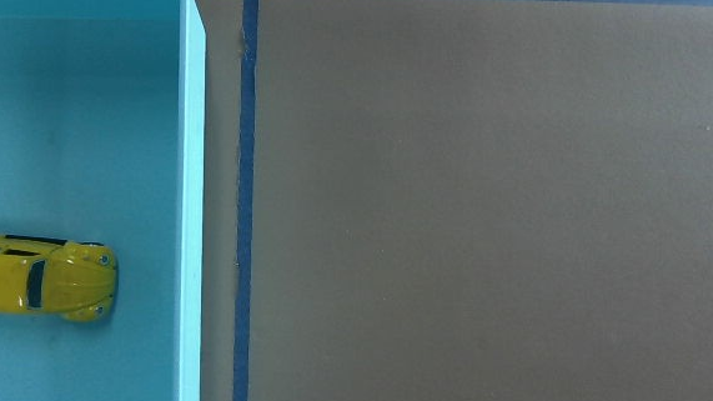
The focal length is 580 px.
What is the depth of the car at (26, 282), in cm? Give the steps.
Real size ≈ 4.8 cm
Edge pixels: (24, 312), (31, 236)
Size in the image = sqrt((31 - 24)^2 + (312 - 236)^2) = 76 px
Depth = focal length * real size / size in the image = 580 * 4.8 / 76 = 36.6 cm
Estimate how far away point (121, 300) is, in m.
0.378
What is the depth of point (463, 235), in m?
0.382
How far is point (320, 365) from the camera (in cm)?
38.3
